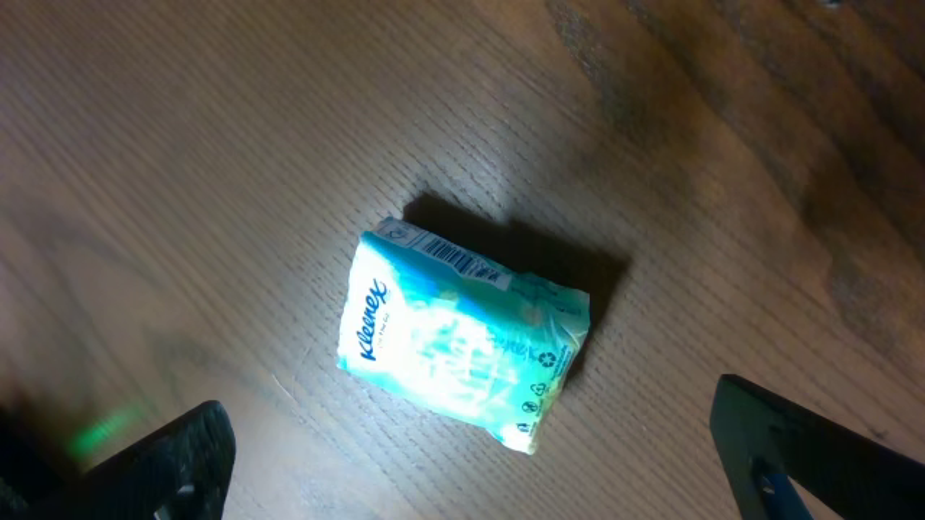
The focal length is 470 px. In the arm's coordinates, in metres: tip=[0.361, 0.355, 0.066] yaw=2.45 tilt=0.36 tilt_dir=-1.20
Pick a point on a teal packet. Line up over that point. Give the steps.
Teal packet: pixel (464, 331)
Where the gripper would land: (503, 348)
Offset right in the picture ≈ -0.012 m
Offset up in the picture ≈ 0.003 m
Picture right, in the arm's axes = (cos(yaw), sin(yaw)) = (cos(2.45), sin(2.45)) = (-0.770, 0.638)
Picture up, in the arm's axes = (-sin(yaw), cos(yaw)) = (-0.638, -0.770)
Move = offset right × picture right + offset up × picture up = -0.012 × (-0.770, 0.638) + 0.003 × (-0.638, -0.770) = (0.007, -0.010) m
Target = tip + move = (0.361, 0.355) + (0.007, -0.010) = (0.368, 0.345) m
Length of the move = √(0.007² + (-0.010)²) = 0.012 m
Lined up before the move (within 0.02 m)? 0.012 < 0.02, so yes
